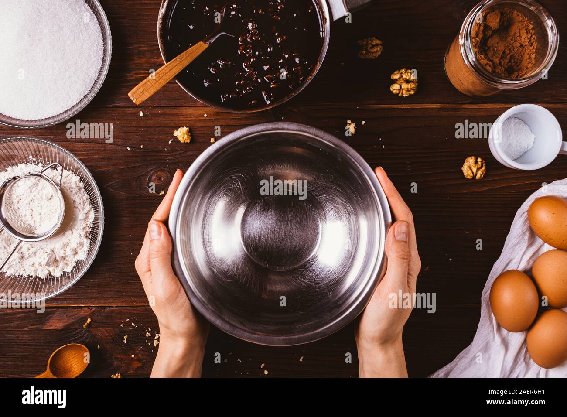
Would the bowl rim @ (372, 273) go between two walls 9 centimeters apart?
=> no
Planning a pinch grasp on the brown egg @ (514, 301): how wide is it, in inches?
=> The width across the brown egg @ (514, 301) works out to 1.8 inches.
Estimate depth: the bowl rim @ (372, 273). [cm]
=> The z-distance from the camera to the bowl rim @ (372, 273) is 36.7 centimeters.
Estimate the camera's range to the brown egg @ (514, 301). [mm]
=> From where the picture was taken, the brown egg @ (514, 301) is about 397 millimeters away.
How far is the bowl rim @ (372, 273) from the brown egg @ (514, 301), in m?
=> Measured in 3D, the distance from the bowl rim @ (372, 273) to the brown egg @ (514, 301) is 0.146 meters.
